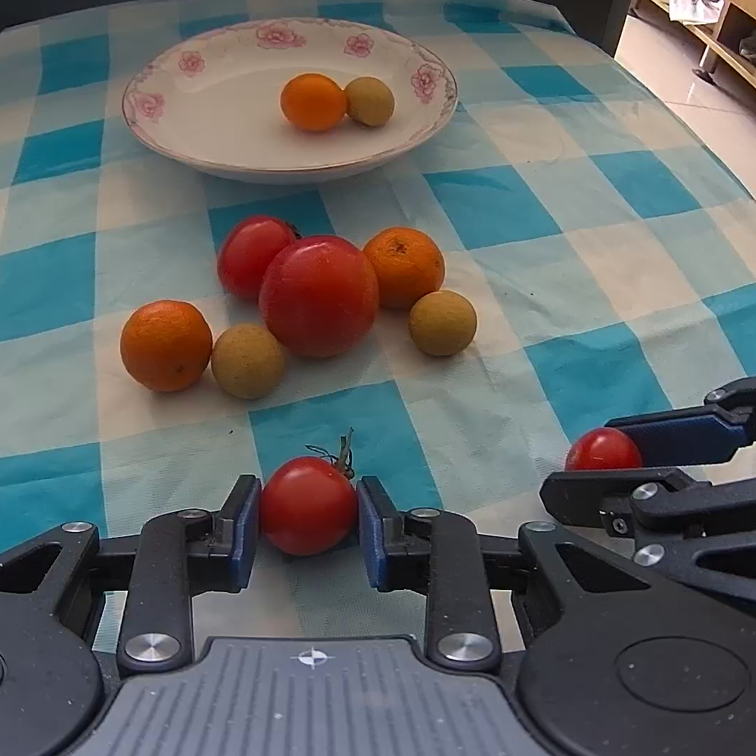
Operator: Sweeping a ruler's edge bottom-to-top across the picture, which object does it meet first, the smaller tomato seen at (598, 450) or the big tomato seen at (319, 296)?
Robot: The smaller tomato
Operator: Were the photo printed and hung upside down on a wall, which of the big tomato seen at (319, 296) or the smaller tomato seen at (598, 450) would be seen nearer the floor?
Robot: The big tomato
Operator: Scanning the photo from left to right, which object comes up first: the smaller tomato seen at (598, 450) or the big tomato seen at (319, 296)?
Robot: The big tomato
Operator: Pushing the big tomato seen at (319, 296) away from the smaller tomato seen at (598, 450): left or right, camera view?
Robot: Left
